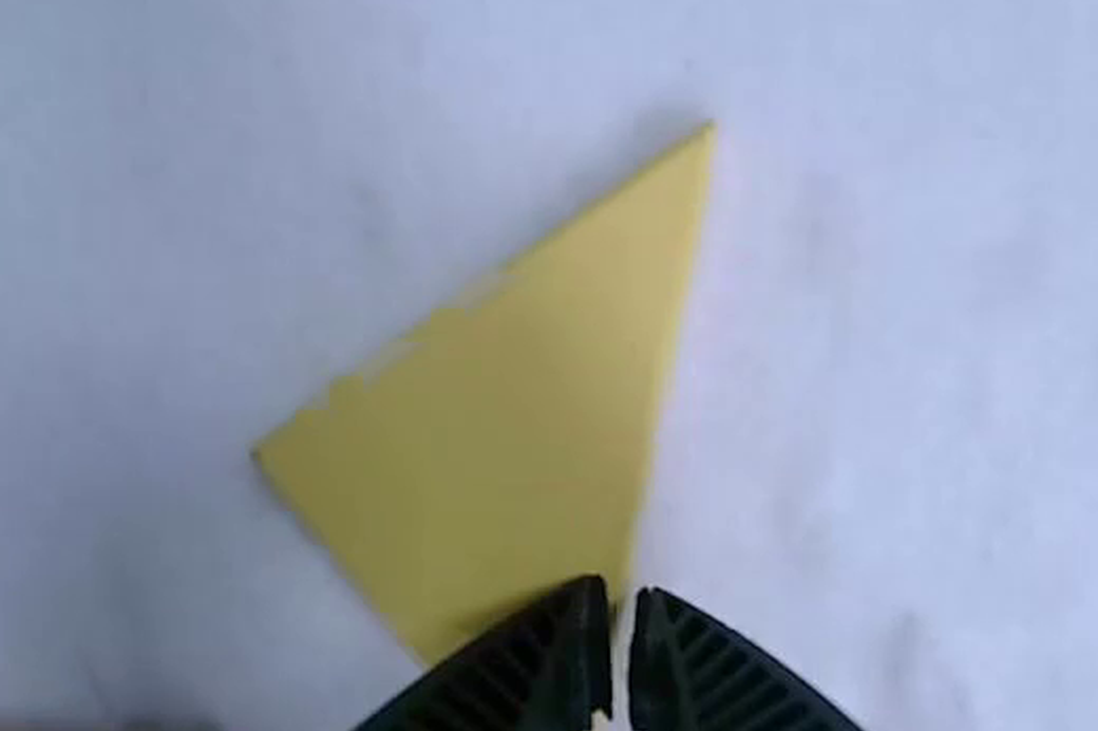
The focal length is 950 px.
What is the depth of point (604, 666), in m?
0.123
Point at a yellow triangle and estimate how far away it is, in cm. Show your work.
Location: (467, 472)
Edge pixels: (480, 289), (636, 515)
Size in pixels = √((636 - 480)² + (515 - 289)²) = 275 px
Actual size ≈ 3.6 cm
Distance from the camera = focal length × actual size / size in pixels = 950 × 3.6 / 275 = 12.4 cm
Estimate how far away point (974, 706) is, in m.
0.133
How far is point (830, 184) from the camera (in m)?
0.113
